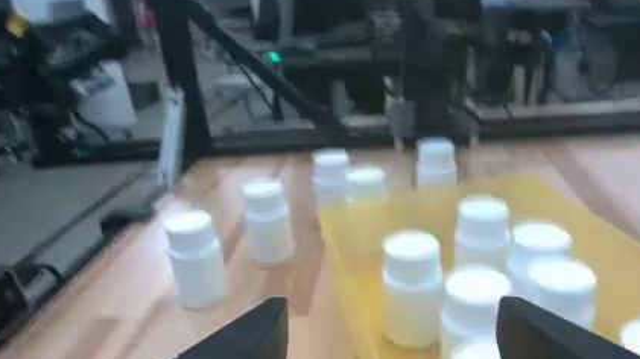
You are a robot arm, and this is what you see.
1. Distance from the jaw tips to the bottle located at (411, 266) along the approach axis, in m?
0.184m
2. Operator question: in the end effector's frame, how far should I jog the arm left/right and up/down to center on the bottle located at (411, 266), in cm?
Right by 2.8cm / down by 7.3cm
